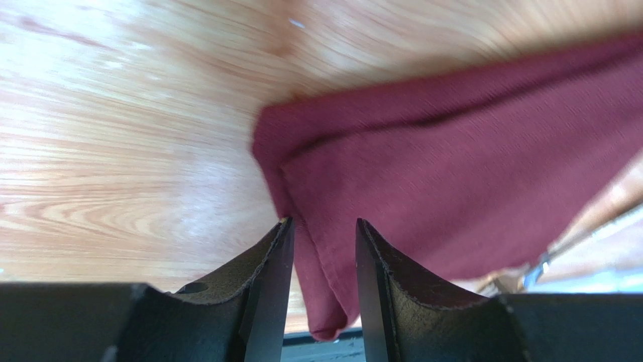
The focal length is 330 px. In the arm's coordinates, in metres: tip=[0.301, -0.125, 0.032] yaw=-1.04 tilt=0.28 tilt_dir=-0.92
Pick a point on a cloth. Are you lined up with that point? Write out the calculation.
Cloth: pixel (467, 156)
Spot straight below the gripper: (314, 195)
Gap right in the picture ~ 0.082 m
Gap up in the picture ~ 0.007 m
Picture right, in the arm's axes = (cos(yaw), sin(yaw)) = (cos(-1.04), sin(-1.04)) = (0.506, -0.862)
Picture up, in the arm's axes = (-sin(yaw), cos(yaw)) = (0.862, 0.506)
Move = gap right * picture right + gap up * picture up = 0.082 * (0.506, -0.862) + 0.007 * (0.862, 0.506) = (0.048, -0.067) m
Goal = tip + move = (0.301, -0.125) + (0.048, -0.067) = (0.349, -0.192) m
Length of the move = sqrt(0.048**2 + (-0.067)**2) = 0.082 m
Lined up (within 0.02 m)? 0.082 >= 0.02, so no
